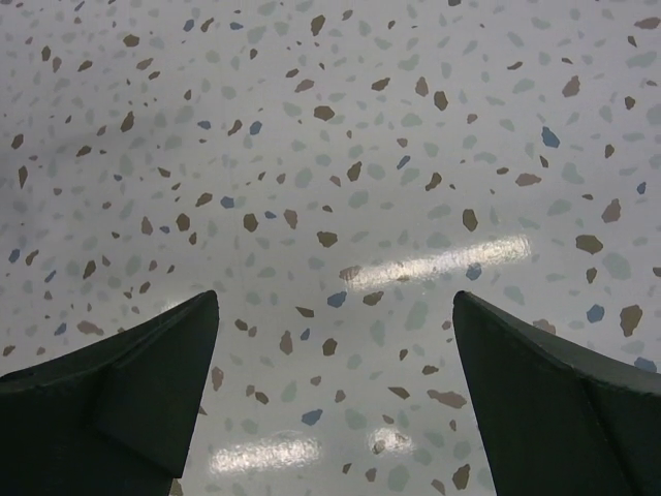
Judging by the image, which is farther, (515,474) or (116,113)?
(116,113)

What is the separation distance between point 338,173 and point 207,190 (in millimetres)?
133

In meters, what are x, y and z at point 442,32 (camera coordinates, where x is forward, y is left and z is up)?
(0.395, -0.102, 0.217)

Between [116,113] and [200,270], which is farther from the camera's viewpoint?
[116,113]

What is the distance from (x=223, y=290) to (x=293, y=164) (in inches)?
5.43

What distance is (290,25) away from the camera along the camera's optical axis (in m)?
0.43

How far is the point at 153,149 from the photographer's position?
1.396 feet

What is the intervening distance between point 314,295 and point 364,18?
286 millimetres

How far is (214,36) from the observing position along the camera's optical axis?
44.0 cm

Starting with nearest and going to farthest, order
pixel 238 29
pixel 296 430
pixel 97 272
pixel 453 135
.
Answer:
pixel 296 430
pixel 453 135
pixel 97 272
pixel 238 29

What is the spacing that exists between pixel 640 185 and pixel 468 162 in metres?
0.14

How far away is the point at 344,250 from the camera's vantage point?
370mm

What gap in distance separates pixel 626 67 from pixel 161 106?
45.4 centimetres

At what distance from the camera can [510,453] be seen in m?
0.10

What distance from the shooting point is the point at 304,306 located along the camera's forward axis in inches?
14.43

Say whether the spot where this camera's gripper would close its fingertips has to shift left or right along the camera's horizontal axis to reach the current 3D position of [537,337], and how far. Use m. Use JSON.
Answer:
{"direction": "right", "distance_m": 0.051}

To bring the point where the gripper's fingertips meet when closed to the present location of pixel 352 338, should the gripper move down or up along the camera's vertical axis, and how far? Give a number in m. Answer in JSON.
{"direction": "down", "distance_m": 0.055}

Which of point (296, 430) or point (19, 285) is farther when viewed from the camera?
point (19, 285)

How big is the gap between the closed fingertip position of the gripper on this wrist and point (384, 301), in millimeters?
211

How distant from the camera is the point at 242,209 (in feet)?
1.29

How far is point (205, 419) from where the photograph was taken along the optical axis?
362mm

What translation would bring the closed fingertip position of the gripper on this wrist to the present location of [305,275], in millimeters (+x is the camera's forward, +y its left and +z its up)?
(222, 29, -1)

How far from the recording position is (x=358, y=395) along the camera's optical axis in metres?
0.34

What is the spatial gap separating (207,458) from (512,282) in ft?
1.00

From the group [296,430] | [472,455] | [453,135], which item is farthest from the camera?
[453,135]

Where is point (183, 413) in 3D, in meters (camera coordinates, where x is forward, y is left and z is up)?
(0.117, 0.045, -0.046)

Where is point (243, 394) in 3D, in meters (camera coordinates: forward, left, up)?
(0.360, 0.085, -0.124)
